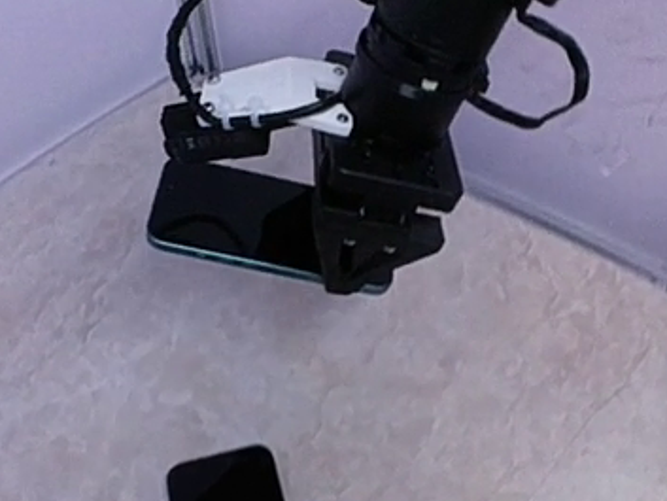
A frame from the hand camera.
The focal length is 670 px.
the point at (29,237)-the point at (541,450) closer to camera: The point at (541,450).
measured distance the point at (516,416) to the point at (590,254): 183mm.
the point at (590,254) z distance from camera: 542mm.
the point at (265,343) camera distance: 489mm.
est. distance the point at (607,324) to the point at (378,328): 178mm.
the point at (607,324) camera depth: 485mm.
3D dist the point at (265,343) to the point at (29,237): 278mm.
